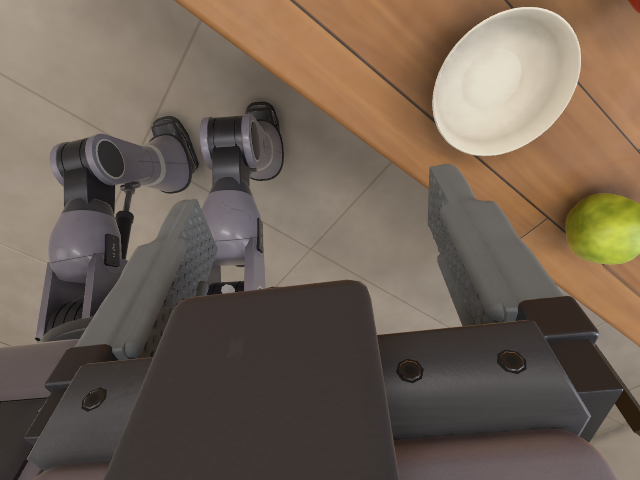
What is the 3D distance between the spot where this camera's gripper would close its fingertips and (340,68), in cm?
31.9

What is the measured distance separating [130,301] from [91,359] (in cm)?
2.0

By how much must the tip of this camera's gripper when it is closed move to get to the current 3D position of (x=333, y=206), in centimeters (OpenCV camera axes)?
(5.2, -11.1, 119.8)

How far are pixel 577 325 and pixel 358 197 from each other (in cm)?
127.0

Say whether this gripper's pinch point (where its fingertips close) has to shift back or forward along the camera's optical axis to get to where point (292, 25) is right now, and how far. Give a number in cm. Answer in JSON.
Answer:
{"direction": "forward", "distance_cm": 23.4}

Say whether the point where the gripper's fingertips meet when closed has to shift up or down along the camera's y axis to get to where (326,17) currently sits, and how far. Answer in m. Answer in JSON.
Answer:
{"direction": "up", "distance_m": 0.222}

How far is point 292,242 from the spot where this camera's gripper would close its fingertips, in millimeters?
1305

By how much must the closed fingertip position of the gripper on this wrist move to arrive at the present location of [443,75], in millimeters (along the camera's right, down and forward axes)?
(138, -169, 249)

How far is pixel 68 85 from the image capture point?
1094 millimetres

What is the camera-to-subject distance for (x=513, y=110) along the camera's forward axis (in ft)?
1.43

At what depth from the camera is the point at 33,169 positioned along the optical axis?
1260 millimetres

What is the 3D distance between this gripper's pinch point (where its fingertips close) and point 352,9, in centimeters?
32.3

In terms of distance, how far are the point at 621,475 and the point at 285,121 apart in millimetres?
2926

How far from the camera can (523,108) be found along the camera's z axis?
1.420ft

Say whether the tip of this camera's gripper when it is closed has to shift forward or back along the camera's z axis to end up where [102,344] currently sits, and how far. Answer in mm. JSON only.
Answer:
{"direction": "back", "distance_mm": 64}

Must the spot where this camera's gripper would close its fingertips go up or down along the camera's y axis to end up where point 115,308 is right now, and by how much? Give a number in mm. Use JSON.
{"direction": "down", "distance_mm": 32}

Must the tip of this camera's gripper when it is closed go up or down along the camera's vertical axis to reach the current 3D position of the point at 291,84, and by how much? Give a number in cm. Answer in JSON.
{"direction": "up", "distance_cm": 16.9}

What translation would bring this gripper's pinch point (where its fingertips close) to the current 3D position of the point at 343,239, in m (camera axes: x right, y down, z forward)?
(0.095, 0.011, 1.292)

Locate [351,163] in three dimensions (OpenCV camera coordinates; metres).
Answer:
(0.107, -0.260, 1.251)

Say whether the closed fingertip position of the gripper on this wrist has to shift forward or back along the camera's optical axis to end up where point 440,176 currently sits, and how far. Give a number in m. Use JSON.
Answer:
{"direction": "back", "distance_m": 0.020}
